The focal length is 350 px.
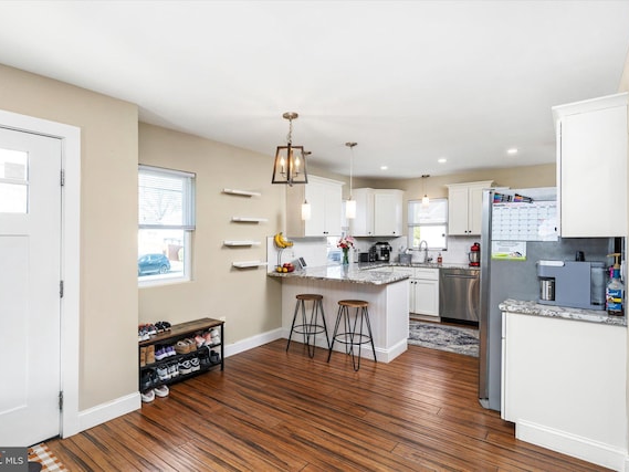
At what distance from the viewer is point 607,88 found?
271cm

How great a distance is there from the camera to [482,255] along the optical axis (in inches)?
117

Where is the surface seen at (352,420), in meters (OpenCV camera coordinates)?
(0.29, 1.42, 2.72)

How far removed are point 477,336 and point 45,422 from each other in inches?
199

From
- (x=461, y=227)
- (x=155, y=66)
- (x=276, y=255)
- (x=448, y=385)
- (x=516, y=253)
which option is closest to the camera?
(x=155, y=66)

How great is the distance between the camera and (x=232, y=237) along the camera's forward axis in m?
4.27

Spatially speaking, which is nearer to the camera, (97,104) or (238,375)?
(97,104)

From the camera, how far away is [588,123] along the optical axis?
7.28ft

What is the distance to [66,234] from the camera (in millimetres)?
2491

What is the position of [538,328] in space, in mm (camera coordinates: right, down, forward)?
(1521, 631, 2435)

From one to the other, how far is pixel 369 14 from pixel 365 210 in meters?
4.90

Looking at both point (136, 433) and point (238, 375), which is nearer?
point (136, 433)

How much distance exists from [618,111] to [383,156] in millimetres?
2970

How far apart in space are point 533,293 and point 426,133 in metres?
1.96

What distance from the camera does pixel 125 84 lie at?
8.36 feet

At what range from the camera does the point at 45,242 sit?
2416 millimetres

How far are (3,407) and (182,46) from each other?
2566mm

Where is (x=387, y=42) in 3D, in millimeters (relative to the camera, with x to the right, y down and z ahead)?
(416, -1107, 2030)

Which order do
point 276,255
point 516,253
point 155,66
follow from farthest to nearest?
point 276,255, point 516,253, point 155,66

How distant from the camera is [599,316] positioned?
2.25 metres

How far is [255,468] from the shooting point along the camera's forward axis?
215 cm

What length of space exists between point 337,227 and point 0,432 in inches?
171

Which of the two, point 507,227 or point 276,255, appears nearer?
point 507,227
